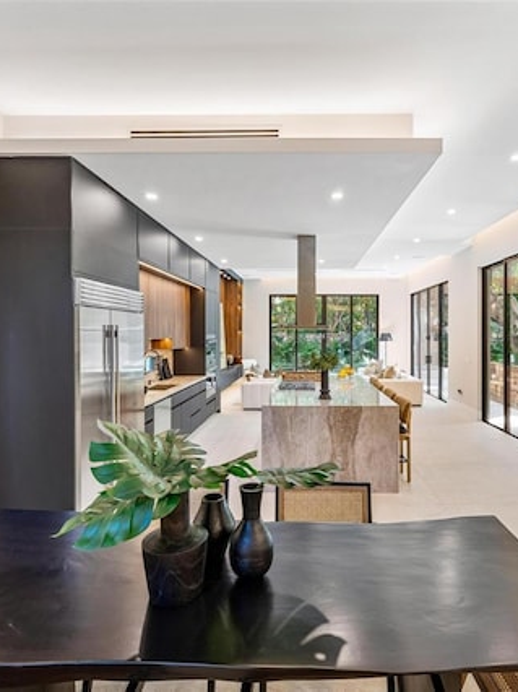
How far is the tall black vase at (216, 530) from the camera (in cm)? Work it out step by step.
Opposite edges: (204, 495), (220, 576)
Actual size ≈ 26.5 cm
Size in pixels = √((220 - 204)² + (576 - 495)²) = 83 px
Focal length ≈ 430 px
Depth = focal length · actual size / size in pixels = 430 · 26.5 / 83 = 137.3 cm
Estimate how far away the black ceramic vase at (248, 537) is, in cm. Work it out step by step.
Opposite edges: (251, 482), (250, 581)
Actual size ≈ 30.3 cm
Size in pixels = √((251 - 250)² + (581 - 482)²) = 99 px
Depth = focal length · actual size / size in pixels = 430 · 30.3 / 99 = 131.6 cm
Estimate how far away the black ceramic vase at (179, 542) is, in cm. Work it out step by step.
Opposite edges: (183, 492), (183, 605)
Actual size ≈ 31.7 cm
Size in pixels = 605 - 492 = 113 px
Depth = focal length · actual size / size in pixels = 430 · 31.7 / 113 = 120.6 cm
